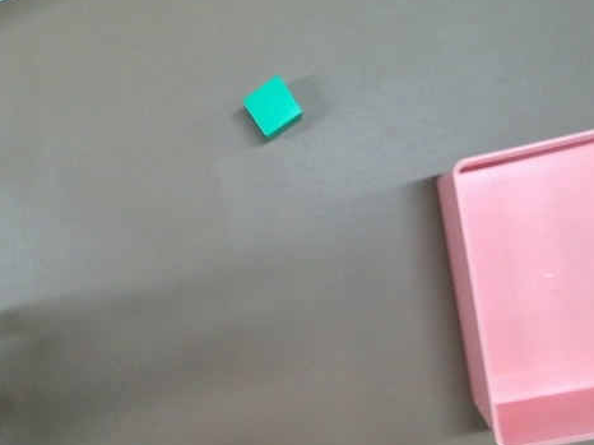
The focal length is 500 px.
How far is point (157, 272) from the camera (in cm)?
64.4
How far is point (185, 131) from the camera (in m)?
0.608
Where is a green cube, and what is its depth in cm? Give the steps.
Location: (272, 105)
Edges: (260, 88), (286, 127)
Apparent span = √((286 - 260)² + (127 - 88)²) = 47 px
Real span ≈ 5.3 cm
Depth = focal length · real span / apparent span = 500 · 5.3 / 47 = 56.4 cm
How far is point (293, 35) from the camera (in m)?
0.575
